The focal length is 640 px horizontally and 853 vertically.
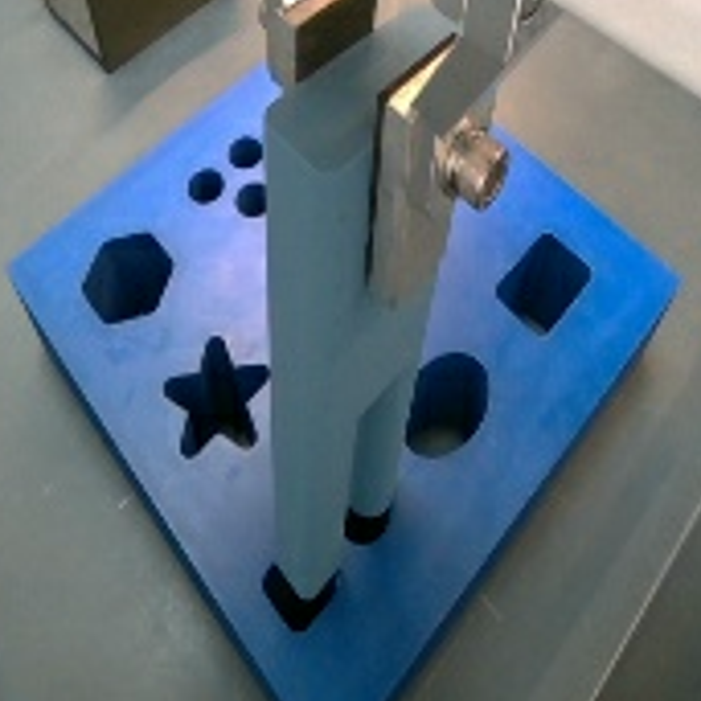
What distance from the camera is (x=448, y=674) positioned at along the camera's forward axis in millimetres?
276

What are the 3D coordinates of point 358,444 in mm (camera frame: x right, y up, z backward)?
(3, -24, -218)

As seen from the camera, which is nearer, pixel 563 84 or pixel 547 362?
pixel 547 362

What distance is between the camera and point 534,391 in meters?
0.278

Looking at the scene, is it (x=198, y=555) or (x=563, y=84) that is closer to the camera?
(x=198, y=555)

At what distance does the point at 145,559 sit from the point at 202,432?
0.169 ft

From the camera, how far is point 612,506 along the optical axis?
0.310m

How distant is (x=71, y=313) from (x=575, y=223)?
0.243 metres

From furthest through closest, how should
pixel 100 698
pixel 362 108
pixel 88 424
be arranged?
pixel 88 424 > pixel 100 698 > pixel 362 108

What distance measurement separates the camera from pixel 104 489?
1.011ft

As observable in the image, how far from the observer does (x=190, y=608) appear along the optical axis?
0.285 m

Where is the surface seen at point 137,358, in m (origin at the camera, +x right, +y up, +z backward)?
(-0.095, -0.003, -0.281)

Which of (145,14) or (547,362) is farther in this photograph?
(145,14)

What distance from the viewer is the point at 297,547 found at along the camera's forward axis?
0.205 meters

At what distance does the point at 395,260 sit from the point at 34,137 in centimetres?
37.1

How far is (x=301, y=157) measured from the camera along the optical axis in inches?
4.60

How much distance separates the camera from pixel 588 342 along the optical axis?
290 millimetres

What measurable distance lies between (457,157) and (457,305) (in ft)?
0.618

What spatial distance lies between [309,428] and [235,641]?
0.113 meters

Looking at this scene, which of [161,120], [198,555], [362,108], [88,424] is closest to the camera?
[362,108]

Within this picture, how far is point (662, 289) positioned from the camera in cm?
30.2

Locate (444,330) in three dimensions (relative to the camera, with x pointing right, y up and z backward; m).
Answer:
(0.042, 0.007, -0.291)

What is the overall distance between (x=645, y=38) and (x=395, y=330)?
105 millimetres
